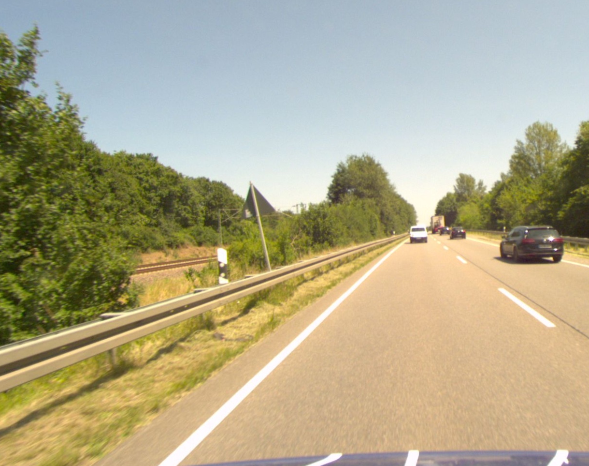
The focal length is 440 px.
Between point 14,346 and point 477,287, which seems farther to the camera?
point 477,287

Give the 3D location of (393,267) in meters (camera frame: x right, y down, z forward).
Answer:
(4.30, 1.43, 18.10)

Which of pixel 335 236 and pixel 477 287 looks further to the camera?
pixel 335 236

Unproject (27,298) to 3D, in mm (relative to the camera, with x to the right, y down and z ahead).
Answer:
(-3679, 961, 7811)

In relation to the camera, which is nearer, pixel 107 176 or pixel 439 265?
pixel 439 265

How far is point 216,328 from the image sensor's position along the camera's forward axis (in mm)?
8047

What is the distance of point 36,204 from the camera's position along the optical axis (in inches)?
325

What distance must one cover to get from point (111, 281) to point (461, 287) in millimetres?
7743

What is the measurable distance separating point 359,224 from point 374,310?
34407 mm

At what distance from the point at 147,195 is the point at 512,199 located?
5447 centimetres

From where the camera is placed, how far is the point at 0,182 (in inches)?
335

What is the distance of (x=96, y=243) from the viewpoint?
934 centimetres

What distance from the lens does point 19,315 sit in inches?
333

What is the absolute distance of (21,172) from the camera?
8816 mm

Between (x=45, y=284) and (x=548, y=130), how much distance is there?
3119 inches

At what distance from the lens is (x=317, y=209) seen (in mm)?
34650

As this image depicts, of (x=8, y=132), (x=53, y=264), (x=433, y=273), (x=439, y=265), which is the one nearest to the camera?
(x=53, y=264)

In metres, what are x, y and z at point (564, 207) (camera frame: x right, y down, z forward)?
(23.21, -2.18, 33.23)

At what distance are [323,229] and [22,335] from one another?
26.3 metres

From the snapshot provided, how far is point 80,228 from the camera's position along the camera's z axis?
29.2ft

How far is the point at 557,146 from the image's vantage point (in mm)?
66960

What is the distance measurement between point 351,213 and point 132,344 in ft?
129

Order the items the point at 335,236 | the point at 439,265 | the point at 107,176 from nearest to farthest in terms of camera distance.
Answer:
the point at 439,265
the point at 335,236
the point at 107,176
